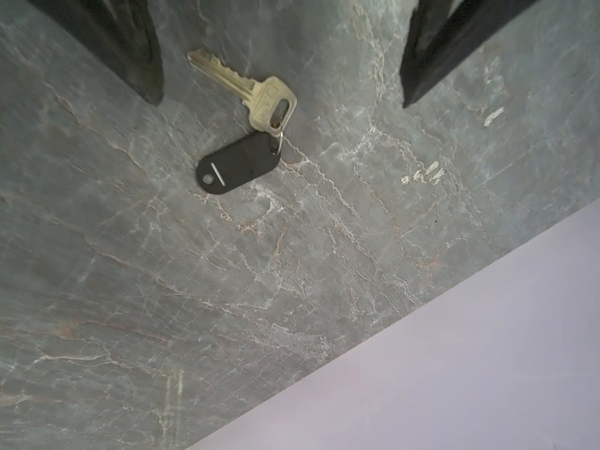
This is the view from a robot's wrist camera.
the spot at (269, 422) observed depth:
342 mm
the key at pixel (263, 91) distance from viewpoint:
127 mm
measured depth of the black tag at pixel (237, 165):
139 mm
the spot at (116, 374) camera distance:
195 mm
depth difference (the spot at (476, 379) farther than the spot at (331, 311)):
47 mm
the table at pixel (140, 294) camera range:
164 mm
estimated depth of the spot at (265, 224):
167 mm
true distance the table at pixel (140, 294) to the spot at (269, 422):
286 mm
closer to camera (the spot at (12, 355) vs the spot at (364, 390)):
The spot at (12, 355)
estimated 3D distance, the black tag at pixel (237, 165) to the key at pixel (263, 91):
38 mm
